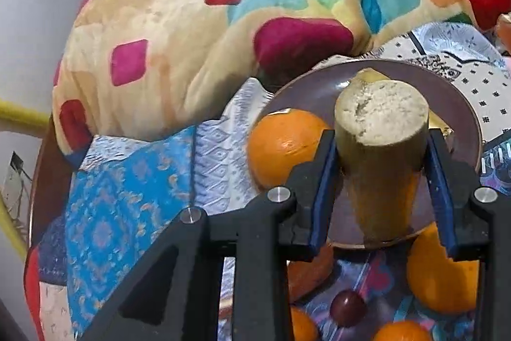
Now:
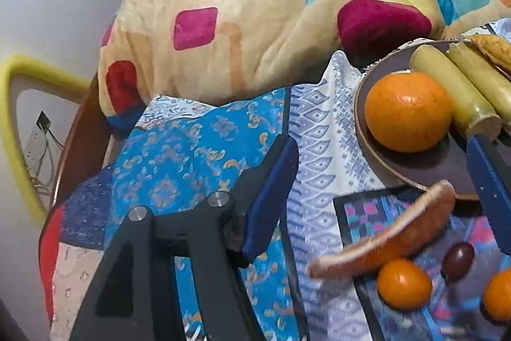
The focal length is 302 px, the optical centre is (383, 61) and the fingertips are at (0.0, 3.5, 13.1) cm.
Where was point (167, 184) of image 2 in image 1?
[104, 225]
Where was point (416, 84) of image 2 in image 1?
[290, 126]
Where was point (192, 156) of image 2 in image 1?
[118, 199]
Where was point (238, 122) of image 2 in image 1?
[152, 165]
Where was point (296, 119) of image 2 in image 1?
[200, 160]
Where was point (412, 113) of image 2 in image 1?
[284, 158]
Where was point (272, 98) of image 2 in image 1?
[181, 138]
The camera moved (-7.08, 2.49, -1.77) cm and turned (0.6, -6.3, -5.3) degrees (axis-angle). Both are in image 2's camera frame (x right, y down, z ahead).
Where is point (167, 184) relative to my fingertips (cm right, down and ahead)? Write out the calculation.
Match in image 1: (104, 225)
Lens distortion: too large to triangulate
Depth by eye: about 20.8 cm
Right of the camera: about -20.0 cm
Down from the camera: about 11.4 cm
Offset = (right, down, depth) - fingertips = (-20.0, 11.4, 20.8) - (0.0, 3.5, 13.1) = (-20.0, 7.9, 7.7) cm
Is that point where the fingertips would close? no
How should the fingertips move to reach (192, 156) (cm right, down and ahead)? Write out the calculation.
Match in image 1: (118, 199)
Lens distortion: too large to triangulate
Depth by eye: about 22.4 cm
Right of the camera: about -17.3 cm
Down from the camera: about 8.6 cm
Offset = (right, down, depth) - fingertips = (-17.3, 8.6, 22.4) - (0.0, 3.5, 13.1) = (-17.3, 5.1, 9.3) cm
Is that point where the fingertips would close? no
